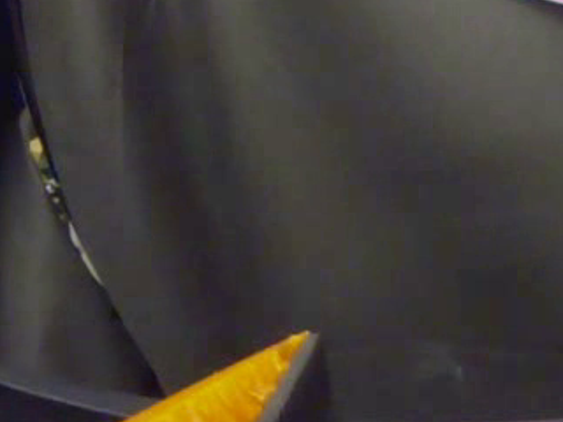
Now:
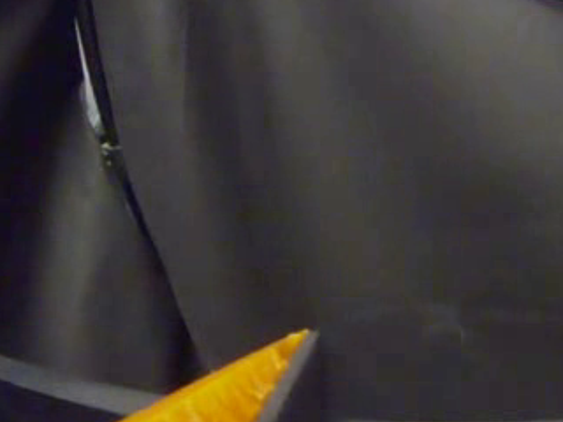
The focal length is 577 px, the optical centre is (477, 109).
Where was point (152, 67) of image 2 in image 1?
[98, 91]
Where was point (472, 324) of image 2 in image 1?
[467, 362]
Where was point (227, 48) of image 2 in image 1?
[180, 67]
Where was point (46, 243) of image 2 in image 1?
[1, 288]
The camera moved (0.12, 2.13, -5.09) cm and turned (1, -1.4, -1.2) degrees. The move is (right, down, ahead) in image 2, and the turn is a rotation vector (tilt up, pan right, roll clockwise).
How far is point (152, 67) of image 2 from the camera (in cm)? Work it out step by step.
Match in image 1: (98, 91)
Lens distortion: too large to triangulate
Depth by eye ~ 36.1 cm
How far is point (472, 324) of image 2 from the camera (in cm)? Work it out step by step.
Match in image 1: (467, 362)
Lens distortion: too large to triangulate
Depth by eye ~ 43.2 cm
